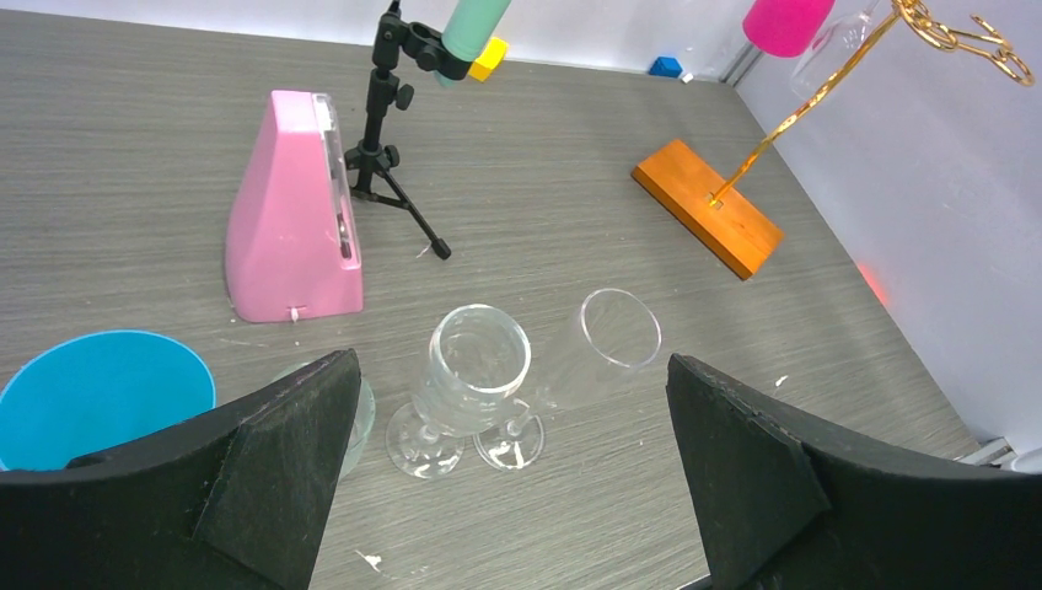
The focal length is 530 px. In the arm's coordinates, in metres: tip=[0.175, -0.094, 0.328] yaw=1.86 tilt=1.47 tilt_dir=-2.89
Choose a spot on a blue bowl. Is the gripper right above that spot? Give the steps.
Blue bowl: at (121, 381)
Going straight down, the gripper lands at: (374, 545)
Gap right in the picture ≈ -0.158 m
Gap up in the picture ≈ 0.054 m
Picture right, in the arm's axes = (cos(yaw), sin(yaw)) = (cos(1.86), sin(1.86)) = (-0.285, 0.958)
Picture up, in the arm's axes = (-sin(yaw), cos(yaw)) = (-0.958, -0.285)
Move = gap right × picture right + gap up × picture up = -0.158 × (-0.285, 0.958) + 0.054 × (-0.958, -0.285) = (-0.007, -0.167) m
Target = tip + move = (0.175, -0.094) + (-0.007, -0.167) = (0.168, -0.261) m
Length of the move = √((-0.007)² + (-0.167)²) = 0.167 m
Lined up (within 0.02 m)? 0.167 ≥ 0.02, so no
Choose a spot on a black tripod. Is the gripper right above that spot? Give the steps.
Black tripod: at (370, 159)
Going straight down, the gripper lands at: (374, 545)
Gap right in the picture ≈ -0.060 m
Gap up in the picture ≈ 0.322 m
Picture right, in the arm's axes = (cos(yaw), sin(yaw)) = (cos(1.86), sin(1.86)) = (-0.285, 0.958)
Picture up, in the arm's axes = (-sin(yaw), cos(yaw)) = (-0.958, -0.285)
Move = gap right × picture right + gap up × picture up = -0.060 × (-0.285, 0.958) + 0.322 × (-0.958, -0.285) = (-0.291, -0.149) m
Target = tip + move = (0.175, -0.094) + (-0.291, -0.149) = (-0.116, -0.243) m
Length of the move = √((-0.291)² + (-0.149)²) = 0.327 m
Lined up (within 0.02 m)? 0.327 ≥ 0.02, so no
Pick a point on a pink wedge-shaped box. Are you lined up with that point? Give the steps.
Pink wedge-shaped box: at (291, 248)
Going straight down, the gripper lands at: (374, 545)
Gap right in the picture ≈ -0.099 m
Gap up in the picture ≈ 0.186 m
Picture right, in the arm's axes = (cos(yaw), sin(yaw)) = (cos(1.86), sin(1.86)) = (-0.285, 0.958)
Picture up, in the arm's axes = (-sin(yaw), cos(yaw)) = (-0.958, -0.285)
Move = gap right × picture right + gap up × picture up = -0.099 × (-0.285, 0.958) + 0.186 × (-0.958, -0.285) = (-0.150, -0.148) m
Target = tip + move = (0.175, -0.094) + (-0.150, -0.148) = (0.025, -0.242) m
Length of the move = √((-0.150)² + (-0.148)²) = 0.211 m
Lined up (within 0.02 m)? 0.211 ≥ 0.02, so no
